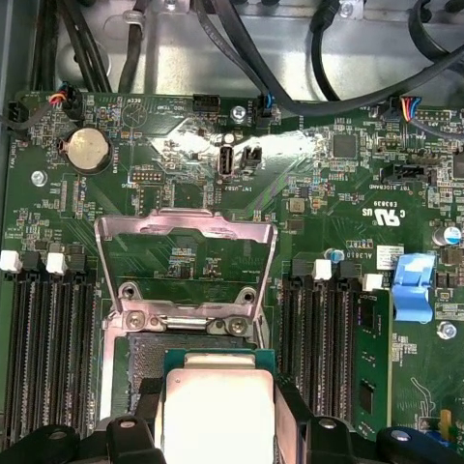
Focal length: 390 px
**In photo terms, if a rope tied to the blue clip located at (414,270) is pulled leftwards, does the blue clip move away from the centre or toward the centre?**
Toward the centre

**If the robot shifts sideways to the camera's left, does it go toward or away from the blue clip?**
Away from

